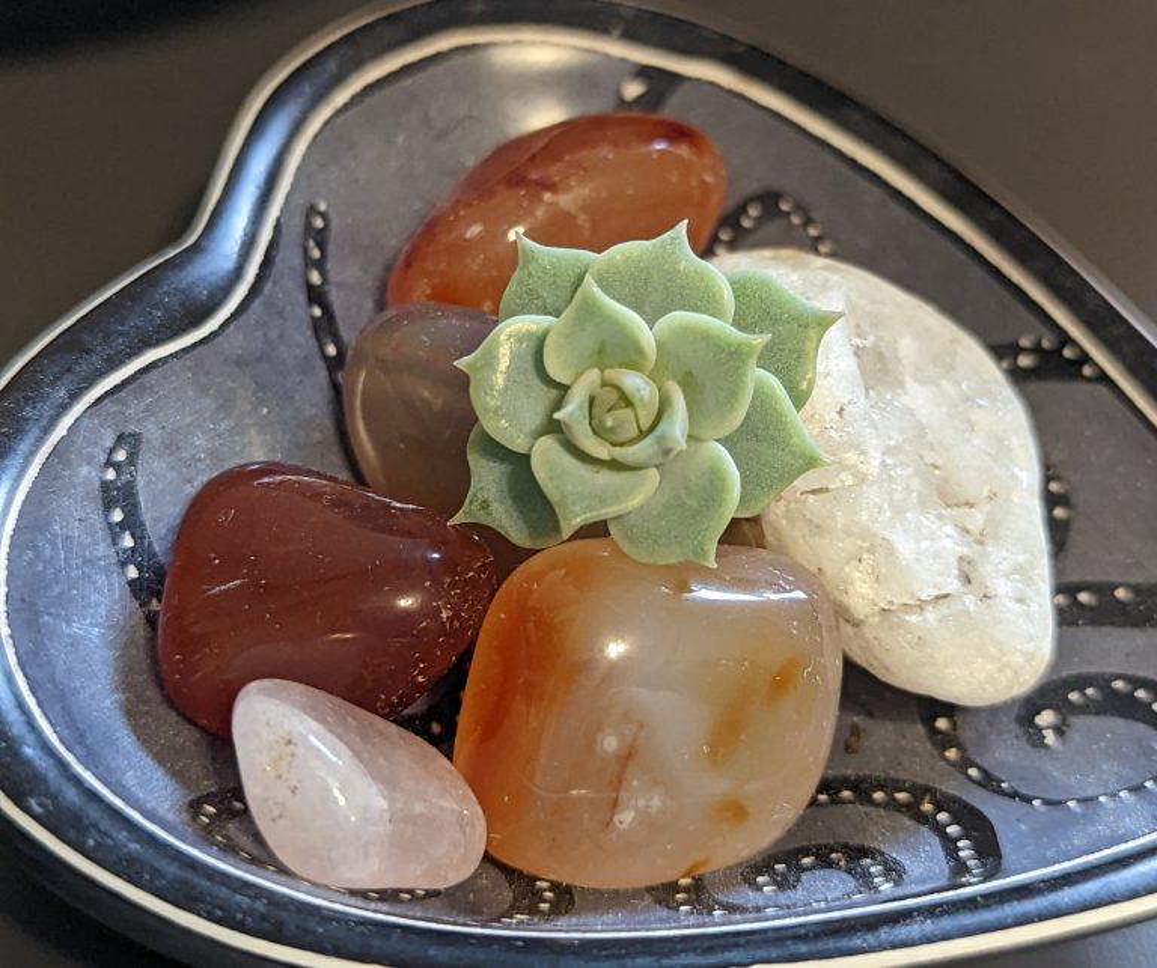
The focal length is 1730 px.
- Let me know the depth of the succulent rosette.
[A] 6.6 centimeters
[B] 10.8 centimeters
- [B]
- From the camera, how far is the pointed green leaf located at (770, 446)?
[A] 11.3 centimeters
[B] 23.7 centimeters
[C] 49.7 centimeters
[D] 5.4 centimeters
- [A]
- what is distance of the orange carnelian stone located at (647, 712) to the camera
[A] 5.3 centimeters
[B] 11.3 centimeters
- [B]
